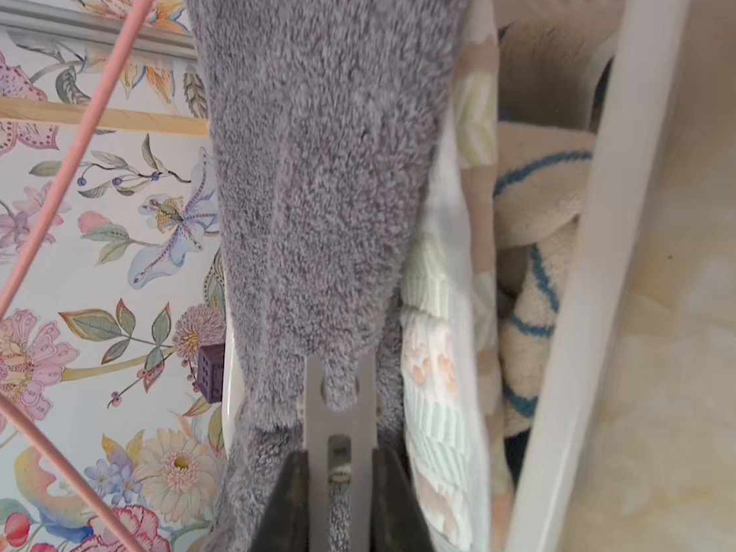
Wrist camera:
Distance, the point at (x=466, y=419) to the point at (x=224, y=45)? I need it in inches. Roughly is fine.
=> 6 inches
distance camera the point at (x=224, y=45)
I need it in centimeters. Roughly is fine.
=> 16 centimeters
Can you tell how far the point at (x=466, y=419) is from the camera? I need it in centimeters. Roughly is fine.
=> 15 centimeters
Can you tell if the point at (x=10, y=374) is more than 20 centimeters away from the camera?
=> yes
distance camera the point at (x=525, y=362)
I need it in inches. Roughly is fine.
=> 7 inches
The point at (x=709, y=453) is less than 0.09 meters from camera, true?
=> no
